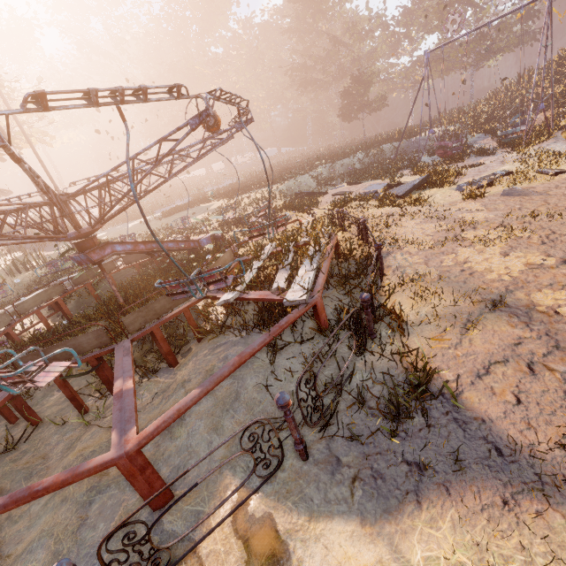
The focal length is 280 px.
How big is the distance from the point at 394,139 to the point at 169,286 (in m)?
28.4

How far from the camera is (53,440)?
515 cm

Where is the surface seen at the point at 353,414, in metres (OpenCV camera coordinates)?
(0.84, 1.58, 3.39)

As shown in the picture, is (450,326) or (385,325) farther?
(385,325)

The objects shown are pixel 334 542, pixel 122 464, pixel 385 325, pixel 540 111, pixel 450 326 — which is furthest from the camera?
pixel 540 111

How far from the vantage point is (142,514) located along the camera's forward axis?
3.17 m

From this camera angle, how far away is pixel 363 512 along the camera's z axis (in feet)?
8.49

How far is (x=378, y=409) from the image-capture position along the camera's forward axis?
314 cm

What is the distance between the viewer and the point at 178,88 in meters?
3.80

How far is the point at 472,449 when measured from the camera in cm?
261

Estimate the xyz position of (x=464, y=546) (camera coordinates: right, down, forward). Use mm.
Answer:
(1362, 1979, 2121)

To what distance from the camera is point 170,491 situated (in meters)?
3.20

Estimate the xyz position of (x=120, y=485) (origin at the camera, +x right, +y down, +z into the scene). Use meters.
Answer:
(-2.04, 2.54, 3.55)

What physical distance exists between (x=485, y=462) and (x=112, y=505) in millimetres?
4051

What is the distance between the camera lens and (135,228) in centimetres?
2325

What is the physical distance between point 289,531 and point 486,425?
2127 mm

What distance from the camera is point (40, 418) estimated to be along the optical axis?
546cm

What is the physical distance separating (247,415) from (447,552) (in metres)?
2.51

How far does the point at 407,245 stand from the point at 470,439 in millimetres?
5068

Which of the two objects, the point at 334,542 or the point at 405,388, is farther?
the point at 405,388

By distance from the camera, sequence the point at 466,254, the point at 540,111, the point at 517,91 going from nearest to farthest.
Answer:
1. the point at 466,254
2. the point at 540,111
3. the point at 517,91

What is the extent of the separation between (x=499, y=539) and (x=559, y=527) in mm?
407

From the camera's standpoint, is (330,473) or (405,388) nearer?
(330,473)
